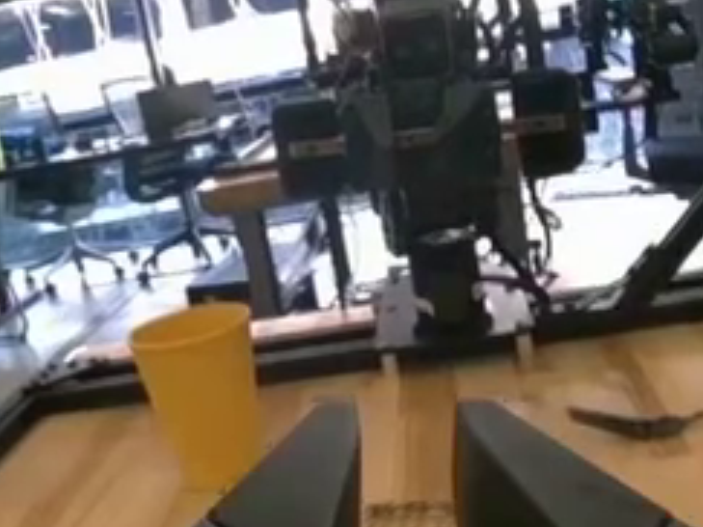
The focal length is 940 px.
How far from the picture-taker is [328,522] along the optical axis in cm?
7.3

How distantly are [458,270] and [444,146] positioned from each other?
0.189 m

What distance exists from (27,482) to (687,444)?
45.1cm

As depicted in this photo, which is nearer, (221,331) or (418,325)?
(221,331)

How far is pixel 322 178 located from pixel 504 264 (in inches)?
8.98

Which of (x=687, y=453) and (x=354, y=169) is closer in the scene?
(x=687, y=453)

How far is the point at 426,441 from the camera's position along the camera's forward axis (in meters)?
0.618

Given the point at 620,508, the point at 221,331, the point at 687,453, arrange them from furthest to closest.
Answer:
the point at 221,331, the point at 687,453, the point at 620,508

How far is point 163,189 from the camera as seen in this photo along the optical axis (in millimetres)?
4358

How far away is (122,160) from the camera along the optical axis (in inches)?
171.77

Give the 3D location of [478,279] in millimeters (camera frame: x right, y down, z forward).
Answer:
(102, 13, 760)

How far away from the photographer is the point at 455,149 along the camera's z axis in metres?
0.583

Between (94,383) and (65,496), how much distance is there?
0.196 m

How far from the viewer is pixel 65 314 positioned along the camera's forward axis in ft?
14.822

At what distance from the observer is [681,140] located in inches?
135.63

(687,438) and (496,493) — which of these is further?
(687,438)

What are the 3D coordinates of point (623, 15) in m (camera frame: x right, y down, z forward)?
(0.659, -0.600, 2.302)

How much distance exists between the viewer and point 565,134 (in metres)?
0.608

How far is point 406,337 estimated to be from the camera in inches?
29.86

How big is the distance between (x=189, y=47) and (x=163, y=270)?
1.068m

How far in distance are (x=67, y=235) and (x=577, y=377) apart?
13.847ft

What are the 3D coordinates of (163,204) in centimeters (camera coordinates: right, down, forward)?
(-89.5, -28.1, 444.2)

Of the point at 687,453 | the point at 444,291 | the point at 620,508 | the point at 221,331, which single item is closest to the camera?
the point at 620,508
